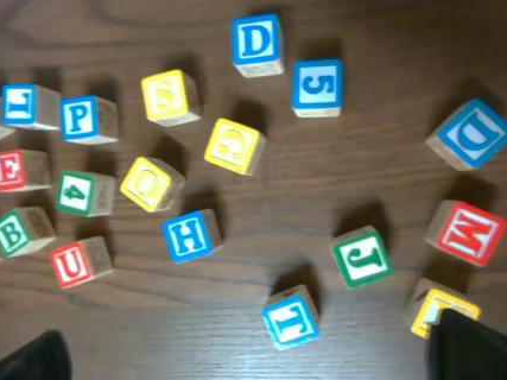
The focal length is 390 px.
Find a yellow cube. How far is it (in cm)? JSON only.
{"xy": [238, 141], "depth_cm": 25.5}
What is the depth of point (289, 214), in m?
0.280
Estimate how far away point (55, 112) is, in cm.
31.2
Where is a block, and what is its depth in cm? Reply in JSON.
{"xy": [464, 230], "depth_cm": 22.6}
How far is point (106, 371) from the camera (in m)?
0.325
